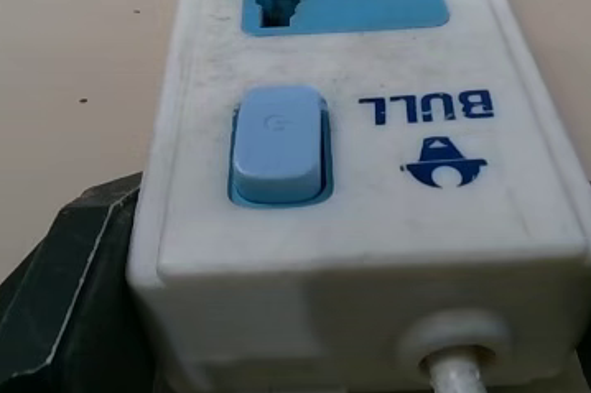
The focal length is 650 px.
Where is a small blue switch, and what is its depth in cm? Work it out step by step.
Location: (275, 157)
Edges: (234, 144), (323, 146)
Apparent span = sqrt((323 - 234)^2 + (146 - 144)^2) = 89 px
Actual span ≈ 1.1 cm
Depth = focal length * actual span / apparent span = 650 * 1.1 / 89 = 8.0 cm
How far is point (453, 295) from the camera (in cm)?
7.3
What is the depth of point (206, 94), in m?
0.091
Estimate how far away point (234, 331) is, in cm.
7.6
